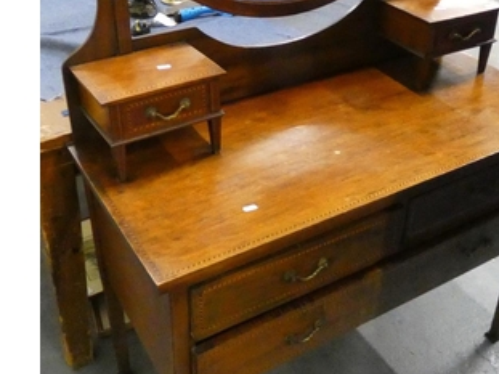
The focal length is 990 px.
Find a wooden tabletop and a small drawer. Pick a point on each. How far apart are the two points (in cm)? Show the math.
Wooden tabletop: pixel (308, 162), depth ≈ 209.6 cm
Small drawer: pixel (292, 273), depth ≈ 197.8 cm
Offset across the image ≈ 21.9 cm
Depth offset = 209.6 − 197.8 = 11.8 cm
Straight-line distance = √(offset across the image² + depth offset²) = √(21.9² + 11.8²) = 24.9 cm
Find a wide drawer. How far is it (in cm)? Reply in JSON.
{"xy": [357, 299], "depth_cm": 214.8}
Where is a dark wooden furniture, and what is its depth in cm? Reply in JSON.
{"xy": [318, 220], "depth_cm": 193.4}
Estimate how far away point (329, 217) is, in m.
1.946
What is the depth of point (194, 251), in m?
1.842
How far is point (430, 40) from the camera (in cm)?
229.0
